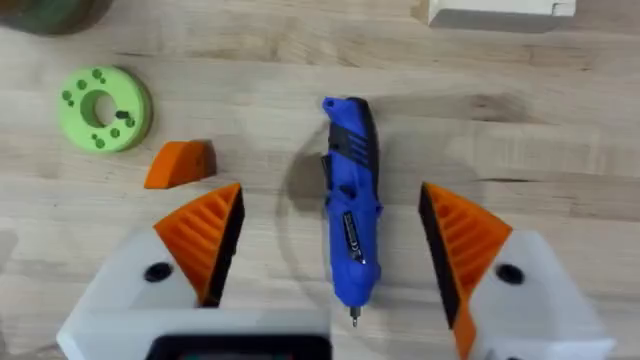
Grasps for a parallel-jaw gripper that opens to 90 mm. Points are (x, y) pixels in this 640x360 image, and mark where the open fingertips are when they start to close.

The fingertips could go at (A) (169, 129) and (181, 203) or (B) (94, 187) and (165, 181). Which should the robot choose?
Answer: A

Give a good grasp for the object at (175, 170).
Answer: [[168, 208], [172, 124]]

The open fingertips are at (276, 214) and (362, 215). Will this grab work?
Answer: No

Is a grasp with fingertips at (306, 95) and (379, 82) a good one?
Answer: No

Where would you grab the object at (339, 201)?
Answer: [[314, 201], [390, 198]]

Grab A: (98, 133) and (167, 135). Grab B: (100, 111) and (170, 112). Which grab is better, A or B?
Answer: B

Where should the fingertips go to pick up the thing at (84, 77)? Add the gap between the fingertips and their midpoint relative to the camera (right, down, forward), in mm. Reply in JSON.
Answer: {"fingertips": [[106, 161], [109, 113]], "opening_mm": 50, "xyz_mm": [-226, -39, 382]}

